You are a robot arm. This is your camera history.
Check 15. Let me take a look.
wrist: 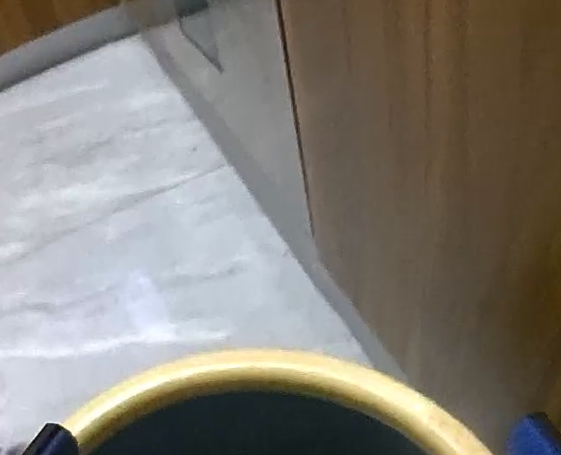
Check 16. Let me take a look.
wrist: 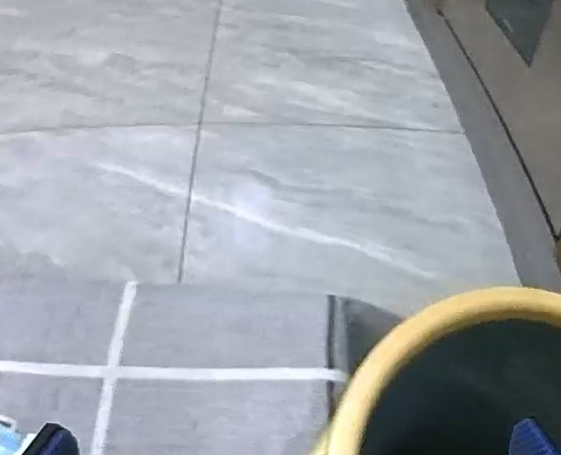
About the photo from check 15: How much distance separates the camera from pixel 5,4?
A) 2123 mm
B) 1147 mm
B
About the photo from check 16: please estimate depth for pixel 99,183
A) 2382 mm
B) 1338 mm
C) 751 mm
C
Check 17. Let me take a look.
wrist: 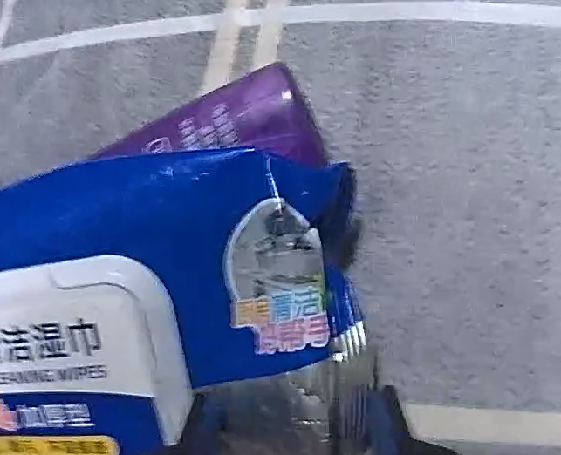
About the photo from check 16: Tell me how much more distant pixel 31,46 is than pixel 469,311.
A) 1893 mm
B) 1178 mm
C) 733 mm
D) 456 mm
C
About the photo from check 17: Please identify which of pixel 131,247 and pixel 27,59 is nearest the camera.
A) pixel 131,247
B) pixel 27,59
A
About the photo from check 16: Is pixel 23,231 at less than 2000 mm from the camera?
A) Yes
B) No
A
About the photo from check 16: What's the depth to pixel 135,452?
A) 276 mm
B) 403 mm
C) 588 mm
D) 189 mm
A
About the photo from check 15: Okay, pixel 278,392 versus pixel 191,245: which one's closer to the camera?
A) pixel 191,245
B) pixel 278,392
B
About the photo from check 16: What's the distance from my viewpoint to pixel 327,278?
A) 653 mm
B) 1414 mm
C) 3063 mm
A
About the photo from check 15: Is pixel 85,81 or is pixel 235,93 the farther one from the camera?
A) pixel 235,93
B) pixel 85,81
B
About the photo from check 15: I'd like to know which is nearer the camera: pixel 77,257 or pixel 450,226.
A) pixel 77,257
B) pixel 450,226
B
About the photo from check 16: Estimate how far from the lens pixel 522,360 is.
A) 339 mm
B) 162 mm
A
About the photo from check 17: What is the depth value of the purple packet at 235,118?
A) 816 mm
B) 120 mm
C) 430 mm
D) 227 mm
B
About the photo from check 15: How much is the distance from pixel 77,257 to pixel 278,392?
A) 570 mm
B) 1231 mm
A
